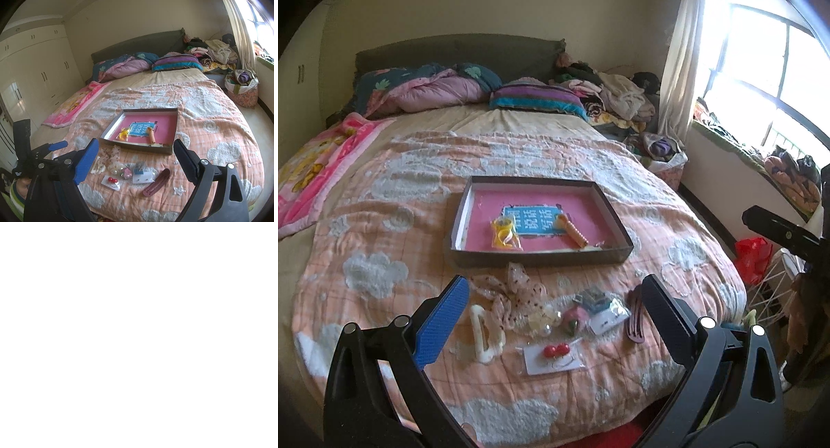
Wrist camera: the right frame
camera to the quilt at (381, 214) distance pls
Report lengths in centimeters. Maybe 33.8 cm.
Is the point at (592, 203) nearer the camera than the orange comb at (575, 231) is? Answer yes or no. No.
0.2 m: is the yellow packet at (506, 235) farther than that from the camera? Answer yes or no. Yes.
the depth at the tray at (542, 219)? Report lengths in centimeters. The depth is 42.1 cm.
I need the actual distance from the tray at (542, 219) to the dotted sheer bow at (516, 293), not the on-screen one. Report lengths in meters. Somewhere around 0.184 m.
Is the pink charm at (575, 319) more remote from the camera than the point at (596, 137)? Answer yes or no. No.
